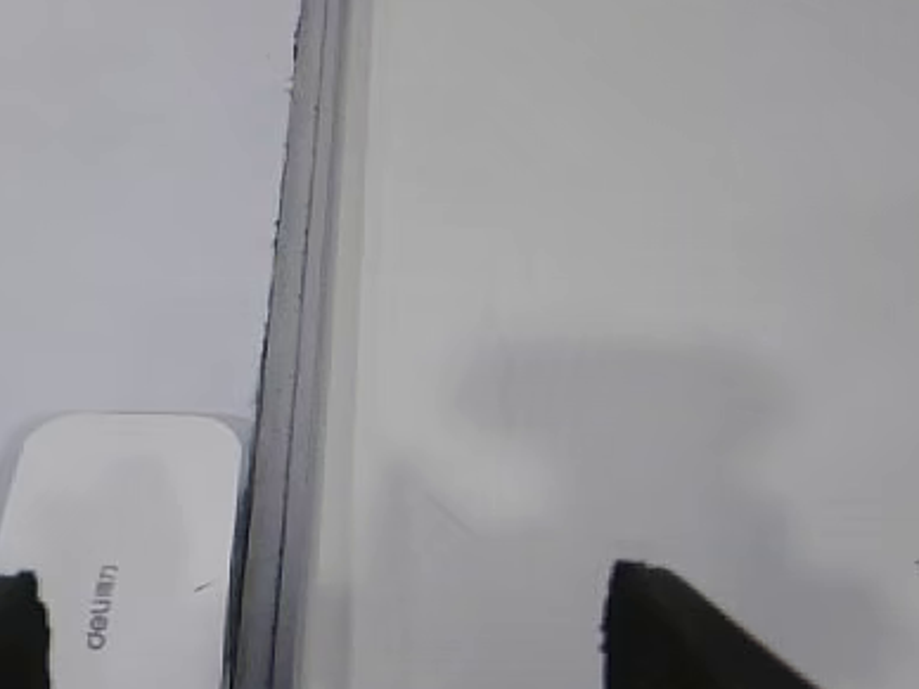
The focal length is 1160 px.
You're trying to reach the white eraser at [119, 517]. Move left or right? Left.
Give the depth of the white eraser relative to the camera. Roughly 304 millimeters.
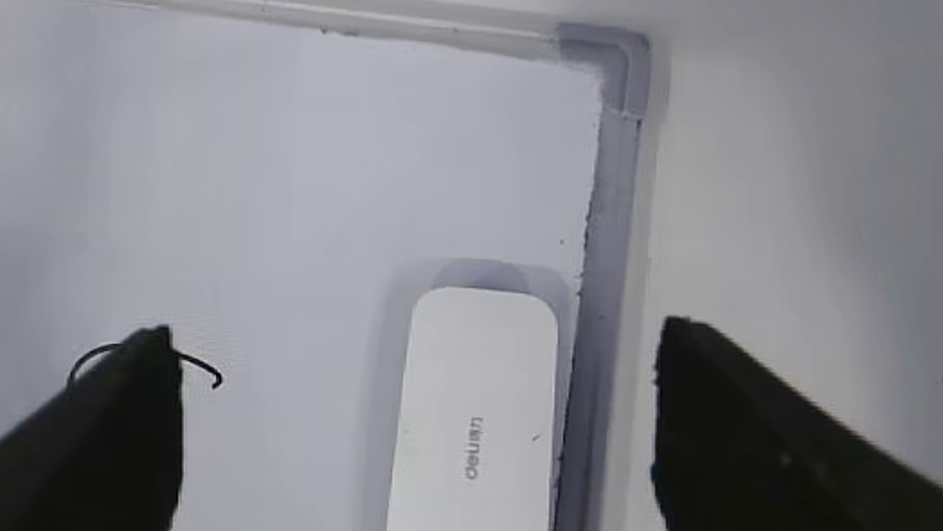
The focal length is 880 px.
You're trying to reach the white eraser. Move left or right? Right.
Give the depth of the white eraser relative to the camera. Roughly 344 millimeters.
